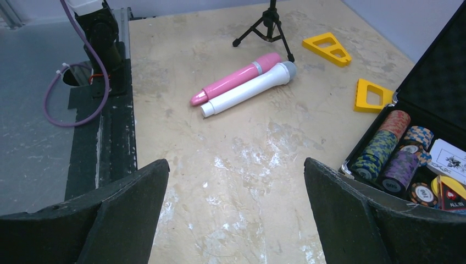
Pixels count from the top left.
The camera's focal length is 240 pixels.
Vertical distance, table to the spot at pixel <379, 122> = 3.1cm
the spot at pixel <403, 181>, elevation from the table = 4.8cm
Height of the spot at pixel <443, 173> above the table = 2.8cm
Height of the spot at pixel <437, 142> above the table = 3.4cm
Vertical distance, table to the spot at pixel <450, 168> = 3.1cm
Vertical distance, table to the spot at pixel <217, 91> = 2.2cm
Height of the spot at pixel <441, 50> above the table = 14.0cm
